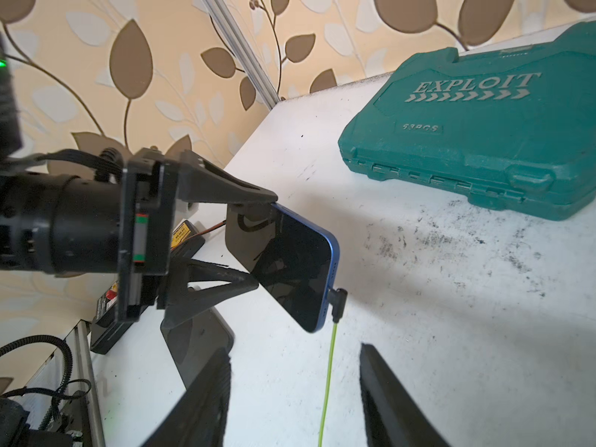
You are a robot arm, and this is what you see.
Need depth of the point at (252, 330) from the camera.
29.5 centimeters.

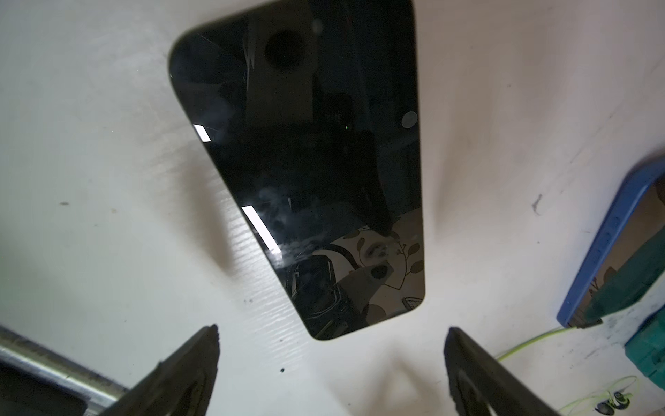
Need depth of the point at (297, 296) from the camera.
12.4 centimeters.

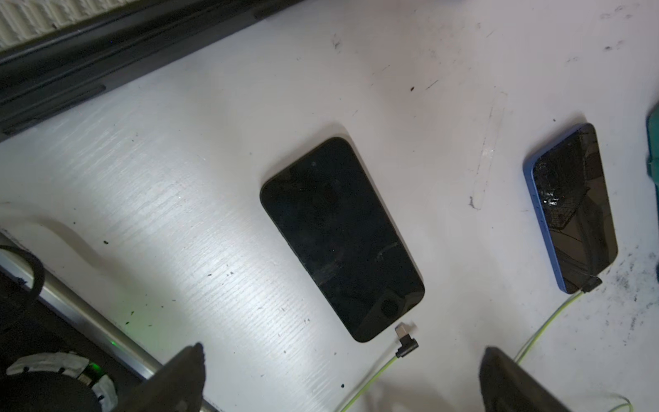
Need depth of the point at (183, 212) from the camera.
18.6 centimeters.

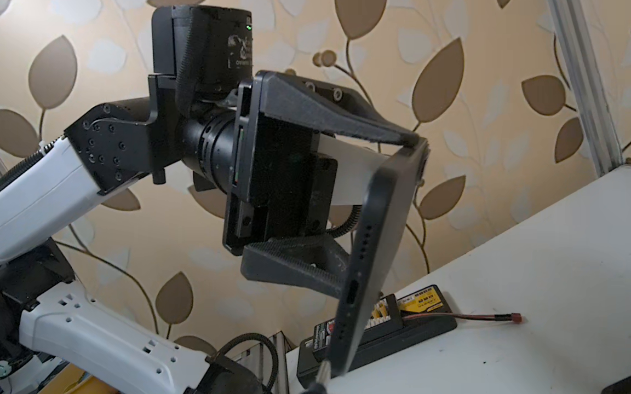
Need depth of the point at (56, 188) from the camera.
29.7 centimeters.

